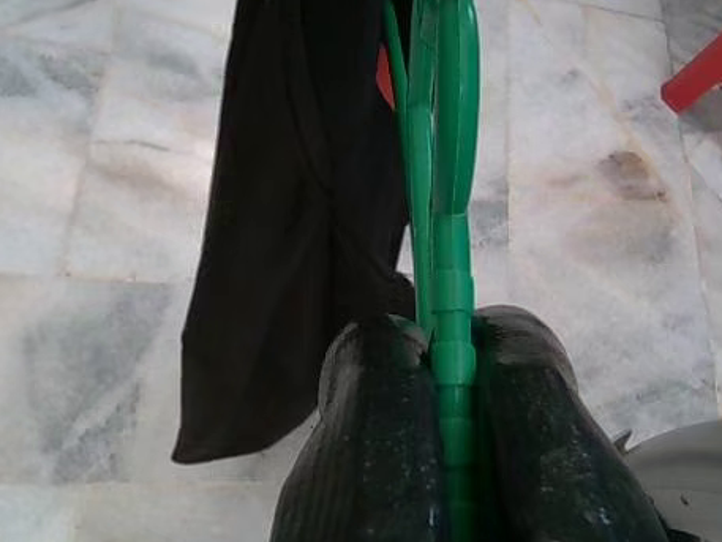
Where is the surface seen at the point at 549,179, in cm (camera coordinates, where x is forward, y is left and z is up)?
(98.1, -29.2, 14.0)

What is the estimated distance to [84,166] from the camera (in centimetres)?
85.1

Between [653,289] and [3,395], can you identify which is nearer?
[3,395]

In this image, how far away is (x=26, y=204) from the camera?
81.8 cm

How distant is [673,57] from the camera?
44.81 inches

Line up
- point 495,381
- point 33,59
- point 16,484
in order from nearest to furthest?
point 495,381 < point 16,484 < point 33,59

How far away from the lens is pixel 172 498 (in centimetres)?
70.9

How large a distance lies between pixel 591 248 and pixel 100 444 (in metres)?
0.713

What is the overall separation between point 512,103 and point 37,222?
0.708 m

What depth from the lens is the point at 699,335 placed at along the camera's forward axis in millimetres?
918

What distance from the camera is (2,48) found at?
0.903 metres

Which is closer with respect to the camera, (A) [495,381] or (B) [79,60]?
(A) [495,381]

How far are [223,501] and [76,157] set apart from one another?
0.480 metres

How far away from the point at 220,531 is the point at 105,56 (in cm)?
65.9

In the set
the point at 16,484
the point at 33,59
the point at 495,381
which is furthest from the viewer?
the point at 33,59

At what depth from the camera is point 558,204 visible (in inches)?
38.04

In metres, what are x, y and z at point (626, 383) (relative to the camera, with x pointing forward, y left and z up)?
(0.867, -0.372, -0.158)

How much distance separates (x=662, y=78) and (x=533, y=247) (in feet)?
1.487

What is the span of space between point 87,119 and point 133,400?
390 mm

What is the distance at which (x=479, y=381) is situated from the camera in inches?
2.90

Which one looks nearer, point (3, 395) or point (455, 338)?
point (455, 338)

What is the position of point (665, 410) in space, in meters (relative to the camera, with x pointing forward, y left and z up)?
(0.862, -0.427, -0.195)

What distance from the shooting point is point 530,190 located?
3.172 feet
